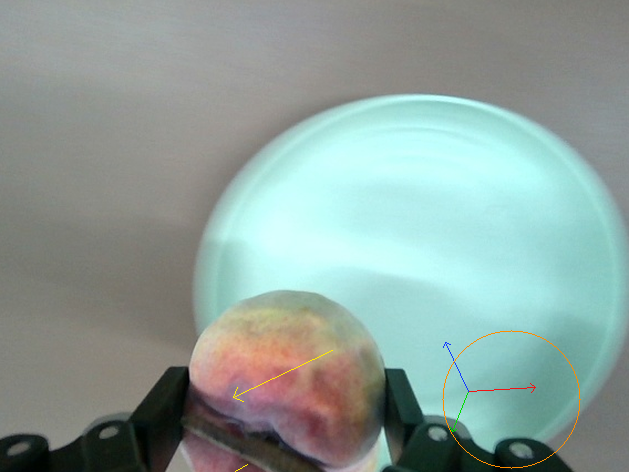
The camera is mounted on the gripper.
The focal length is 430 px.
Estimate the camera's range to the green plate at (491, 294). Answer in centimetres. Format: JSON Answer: {"result_cm": 25.1}
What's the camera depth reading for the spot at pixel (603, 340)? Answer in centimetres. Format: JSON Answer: {"result_cm": 24.3}
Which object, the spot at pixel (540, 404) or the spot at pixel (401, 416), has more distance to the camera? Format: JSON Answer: {"result": "spot at pixel (540, 404)"}
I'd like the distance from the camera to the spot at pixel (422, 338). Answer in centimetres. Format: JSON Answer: {"result_cm": 26.1}
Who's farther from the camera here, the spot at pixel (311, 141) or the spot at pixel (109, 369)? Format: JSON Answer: {"result": "spot at pixel (109, 369)"}
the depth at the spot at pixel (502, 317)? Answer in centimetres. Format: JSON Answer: {"result_cm": 25.4}
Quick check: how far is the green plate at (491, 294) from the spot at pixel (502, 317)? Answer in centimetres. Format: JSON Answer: {"result_cm": 1.6}
